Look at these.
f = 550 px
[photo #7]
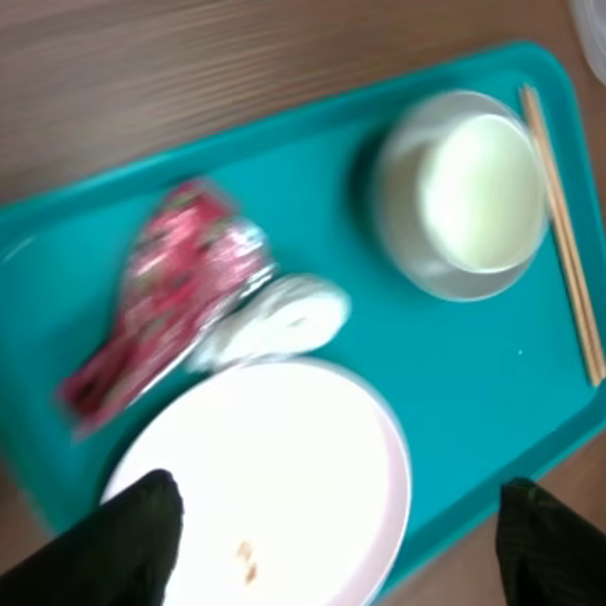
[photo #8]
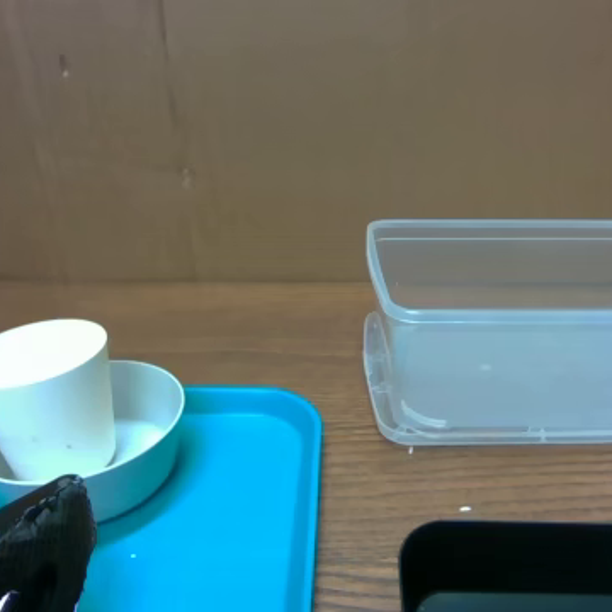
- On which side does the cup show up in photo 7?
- Right
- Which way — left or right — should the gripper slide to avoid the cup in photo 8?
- Right
